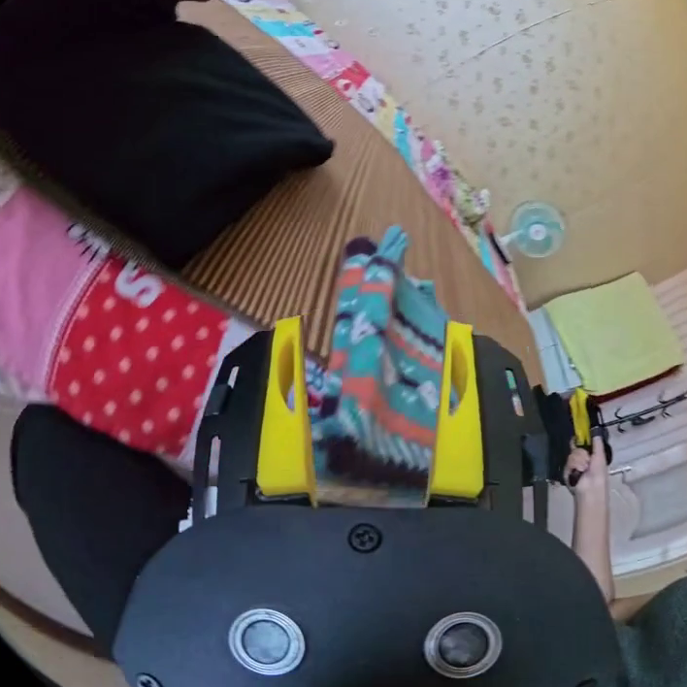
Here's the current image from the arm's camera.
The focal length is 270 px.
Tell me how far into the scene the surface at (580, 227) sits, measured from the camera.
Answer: It's about 133 cm away.
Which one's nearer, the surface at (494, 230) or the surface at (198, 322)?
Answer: The nearer one is the surface at (198, 322).
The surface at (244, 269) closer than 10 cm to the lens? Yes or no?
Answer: no
